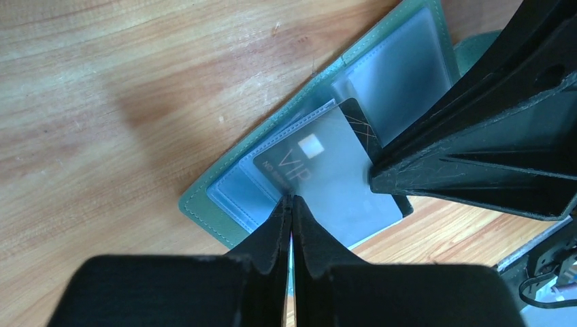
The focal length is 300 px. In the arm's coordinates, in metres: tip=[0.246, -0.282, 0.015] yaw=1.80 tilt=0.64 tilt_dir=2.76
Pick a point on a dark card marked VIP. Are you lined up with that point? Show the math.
Dark card marked VIP: pixel (327, 164)
Spot straight below the gripper: (285, 194)
Offset right in the picture: about 0.017 m
Offset up in the picture: about 0.020 m
Picture right, in the arm's axes = (cos(yaw), sin(yaw)) = (cos(1.80), sin(1.80)) = (-0.227, 0.974)
Picture up, in the arm's axes = (-sin(yaw), cos(yaw)) = (-0.974, -0.227)
Move = offset right * picture right + offset up * picture up = 0.017 * (-0.227, 0.974) + 0.020 * (-0.974, -0.227) = (-0.023, 0.012) m
Target = tip + move = (0.246, -0.282) + (-0.023, 0.012) = (0.223, -0.270) m
Length of the move = sqrt((-0.023)^2 + 0.012^2) = 0.026 m
Lined up (within 0.02 m)? 0.026 >= 0.02, so no
